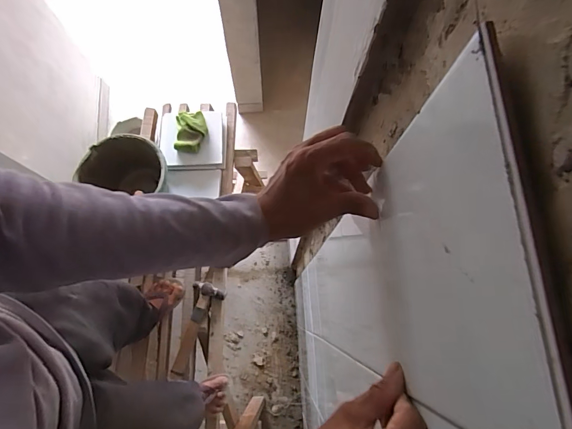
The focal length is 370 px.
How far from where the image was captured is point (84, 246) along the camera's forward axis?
0.303 meters

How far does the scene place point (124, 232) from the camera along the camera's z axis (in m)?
0.312

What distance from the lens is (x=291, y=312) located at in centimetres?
196.3

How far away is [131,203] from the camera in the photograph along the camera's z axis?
324 mm

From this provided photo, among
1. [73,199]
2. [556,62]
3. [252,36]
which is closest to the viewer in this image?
[556,62]

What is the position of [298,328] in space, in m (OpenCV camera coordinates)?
(0.066, 0.589, 1.934)

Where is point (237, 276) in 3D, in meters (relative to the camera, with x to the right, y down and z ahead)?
(-0.263, 0.336, 2.004)

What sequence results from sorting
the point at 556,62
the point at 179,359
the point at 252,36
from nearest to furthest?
the point at 556,62 < the point at 179,359 < the point at 252,36

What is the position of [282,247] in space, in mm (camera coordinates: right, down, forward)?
(-19, 177, 1995)

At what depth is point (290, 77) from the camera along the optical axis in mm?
2080

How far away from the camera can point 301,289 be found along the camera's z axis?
1971mm

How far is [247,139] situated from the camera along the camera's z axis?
2.245m

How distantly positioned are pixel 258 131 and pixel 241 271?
92.3cm

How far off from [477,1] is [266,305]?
1.881m

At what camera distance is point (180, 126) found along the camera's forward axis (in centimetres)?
124.6

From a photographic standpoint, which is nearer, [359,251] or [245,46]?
[245,46]

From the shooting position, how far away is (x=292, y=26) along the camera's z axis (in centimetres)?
176.9

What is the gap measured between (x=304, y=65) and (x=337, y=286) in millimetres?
1189

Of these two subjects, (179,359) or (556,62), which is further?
(179,359)

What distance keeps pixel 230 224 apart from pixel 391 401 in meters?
0.195

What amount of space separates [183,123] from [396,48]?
1.022 metres

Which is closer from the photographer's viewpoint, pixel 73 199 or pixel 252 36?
pixel 73 199

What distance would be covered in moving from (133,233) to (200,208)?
0.196ft
